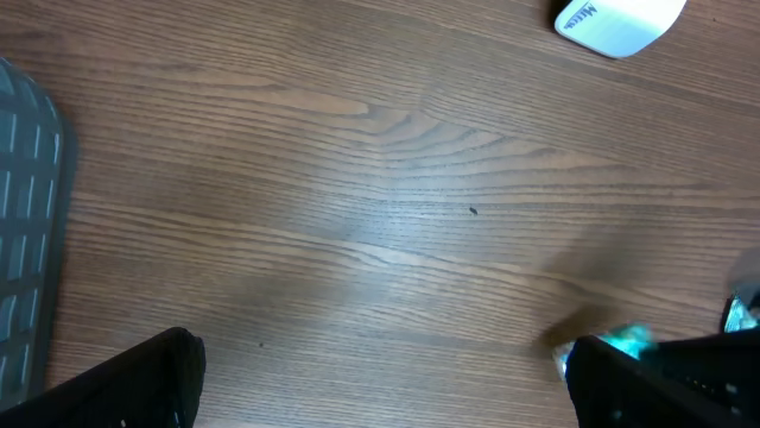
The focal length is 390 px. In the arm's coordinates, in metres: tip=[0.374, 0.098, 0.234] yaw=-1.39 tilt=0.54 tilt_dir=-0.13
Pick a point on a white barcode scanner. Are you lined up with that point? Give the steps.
White barcode scanner: at (613, 25)
Going straight down, the gripper lands at: (329, 268)
Gap right in the picture ≈ 0.246 m
Gap up in the picture ≈ 0.219 m
Picture right, in the arm's axes = (cos(yaw), sin(yaw)) = (cos(-1.39), sin(-1.39)) = (0.180, -0.984)
Picture up, in the arm's axes = (-sin(yaw), cos(yaw)) = (0.984, 0.180)
Move = gap right · picture right + gap up · picture up = 0.246 · (0.180, -0.984) + 0.219 · (0.984, 0.180) = (0.260, -0.203) m
Goal = tip + move = (0.374, 0.098) + (0.260, -0.203) = (0.634, -0.105) m
Distance to move = √(0.260² + (-0.203)²) = 0.330 m
Lined up (within 0.02 m)? 0.330 ≥ 0.02, so no
